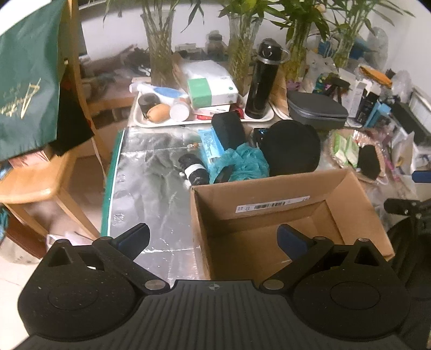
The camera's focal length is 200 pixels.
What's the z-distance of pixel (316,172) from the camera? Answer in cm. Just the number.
26.5
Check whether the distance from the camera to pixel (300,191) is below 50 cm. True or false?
true
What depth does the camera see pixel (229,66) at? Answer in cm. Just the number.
59.5
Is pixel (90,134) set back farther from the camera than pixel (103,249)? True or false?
true
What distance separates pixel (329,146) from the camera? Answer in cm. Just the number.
53.0
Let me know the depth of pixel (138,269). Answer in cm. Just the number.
6.4
